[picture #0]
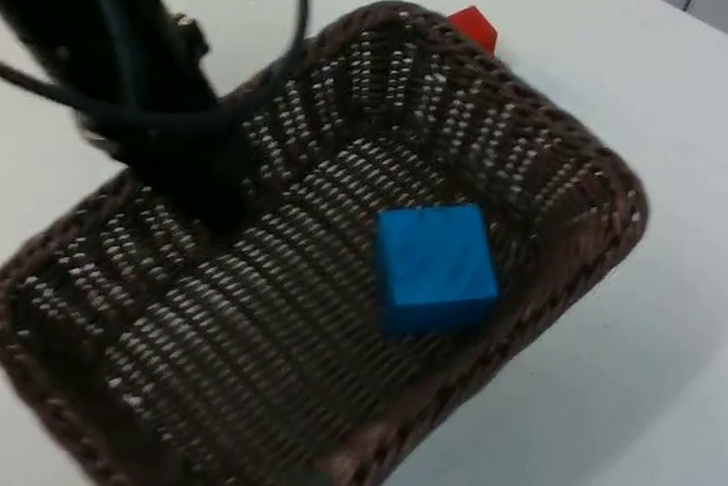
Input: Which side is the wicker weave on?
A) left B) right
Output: A) left
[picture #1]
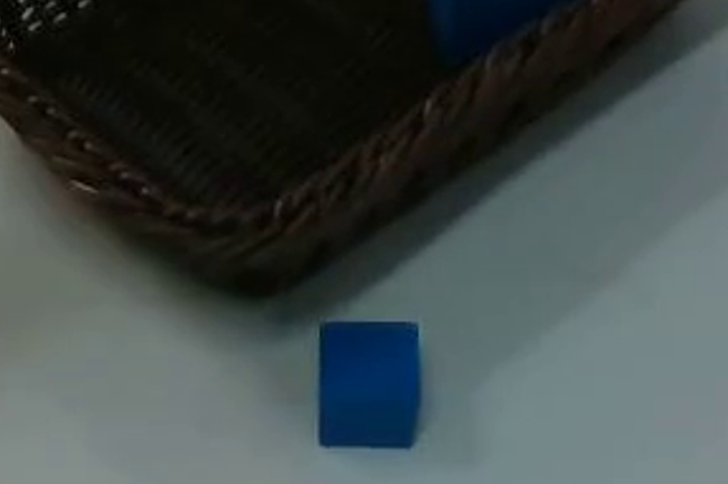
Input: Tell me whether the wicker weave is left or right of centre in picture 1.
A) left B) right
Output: A) left
